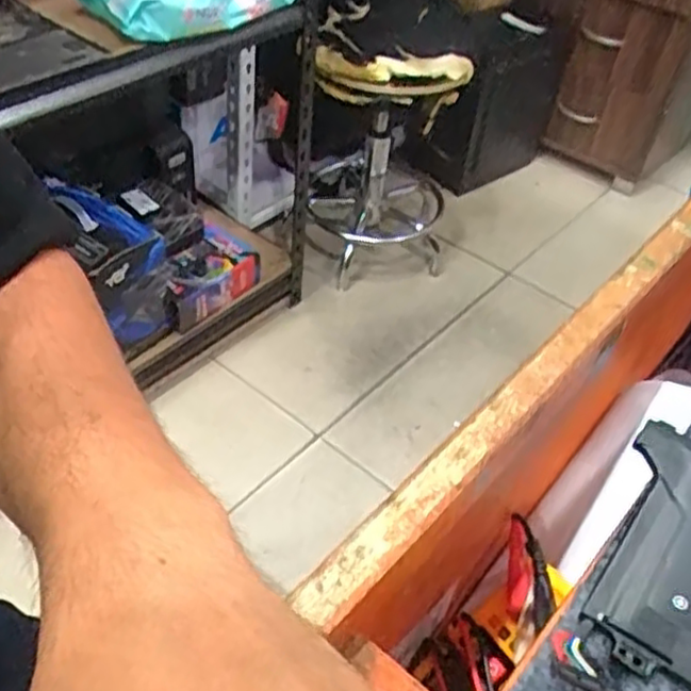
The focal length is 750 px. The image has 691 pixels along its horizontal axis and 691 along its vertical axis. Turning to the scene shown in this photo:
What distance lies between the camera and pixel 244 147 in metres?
1.445

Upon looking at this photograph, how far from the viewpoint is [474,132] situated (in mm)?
1928

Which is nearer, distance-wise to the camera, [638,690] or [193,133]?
[638,690]

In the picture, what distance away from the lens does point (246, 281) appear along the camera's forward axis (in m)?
1.317

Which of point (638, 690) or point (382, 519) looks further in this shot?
point (382, 519)

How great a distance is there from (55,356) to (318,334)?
1183 millimetres

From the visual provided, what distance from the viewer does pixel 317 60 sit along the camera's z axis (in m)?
1.273

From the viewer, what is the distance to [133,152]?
1.427m

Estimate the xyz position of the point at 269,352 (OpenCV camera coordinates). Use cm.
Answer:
(-14.1, 1.4, 139.2)

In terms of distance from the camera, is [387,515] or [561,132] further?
[561,132]

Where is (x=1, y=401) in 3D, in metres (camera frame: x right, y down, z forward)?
(-0.122, 0.020, 0.260)

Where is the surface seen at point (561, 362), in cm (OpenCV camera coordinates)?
(9.0, 0.7, 31.5)

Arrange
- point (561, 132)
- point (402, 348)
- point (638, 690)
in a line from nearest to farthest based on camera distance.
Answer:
point (638, 690)
point (402, 348)
point (561, 132)

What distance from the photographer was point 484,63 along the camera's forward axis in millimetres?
1985

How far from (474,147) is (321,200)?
598 millimetres

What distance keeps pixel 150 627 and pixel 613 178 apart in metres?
2.008

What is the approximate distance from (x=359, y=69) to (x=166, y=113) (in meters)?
0.440

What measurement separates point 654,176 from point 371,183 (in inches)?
38.77

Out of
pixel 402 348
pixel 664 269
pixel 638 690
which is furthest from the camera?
pixel 402 348

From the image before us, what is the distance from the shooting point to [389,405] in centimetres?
131.0

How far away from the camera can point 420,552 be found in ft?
0.858

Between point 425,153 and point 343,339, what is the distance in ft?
2.965

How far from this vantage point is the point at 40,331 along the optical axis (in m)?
0.282
